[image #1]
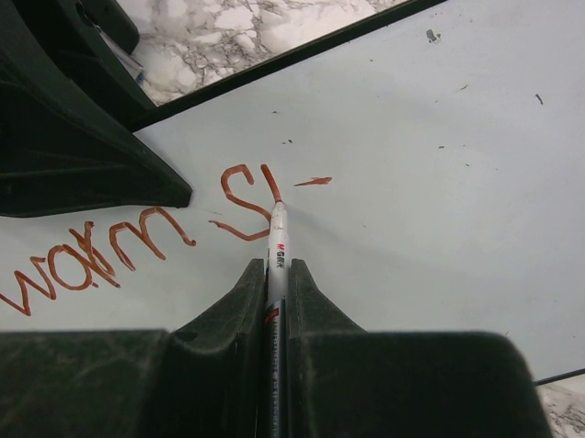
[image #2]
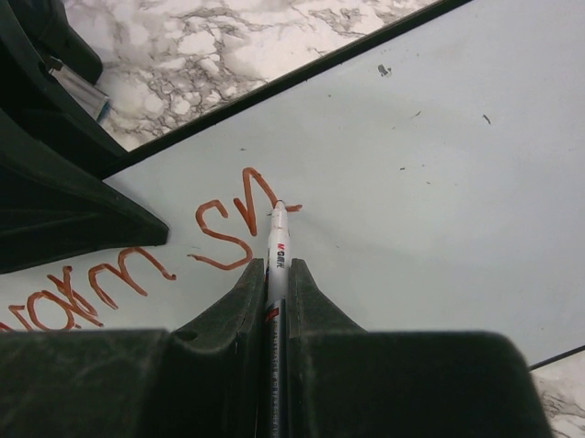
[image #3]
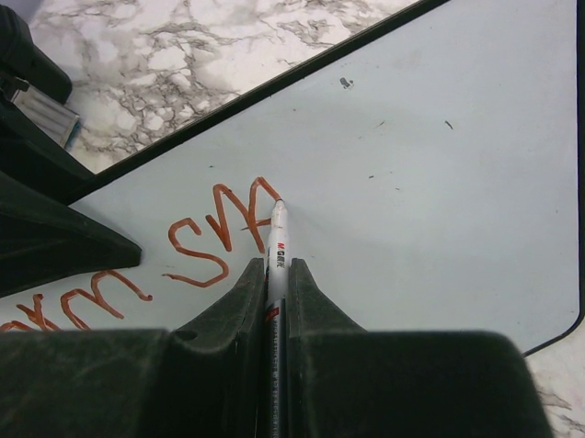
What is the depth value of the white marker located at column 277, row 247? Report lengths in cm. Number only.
15.2

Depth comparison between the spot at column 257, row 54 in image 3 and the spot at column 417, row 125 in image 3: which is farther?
spot at column 257, row 54 in image 3

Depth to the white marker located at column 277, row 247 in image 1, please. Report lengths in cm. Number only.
15.2

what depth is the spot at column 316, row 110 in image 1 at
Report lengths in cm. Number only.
16.4

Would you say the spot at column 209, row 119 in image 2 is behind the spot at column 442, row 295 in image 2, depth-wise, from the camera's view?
No.

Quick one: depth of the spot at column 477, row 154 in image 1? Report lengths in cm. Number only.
17.6

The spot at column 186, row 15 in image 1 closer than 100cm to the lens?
Yes.

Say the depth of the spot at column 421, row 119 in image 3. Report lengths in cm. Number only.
17.9

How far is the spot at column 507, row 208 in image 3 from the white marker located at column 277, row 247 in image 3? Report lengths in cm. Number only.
15.2

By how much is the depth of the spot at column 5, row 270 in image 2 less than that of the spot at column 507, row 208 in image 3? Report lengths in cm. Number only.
6.5

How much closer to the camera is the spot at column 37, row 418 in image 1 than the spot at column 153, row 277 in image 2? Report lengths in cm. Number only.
17.2

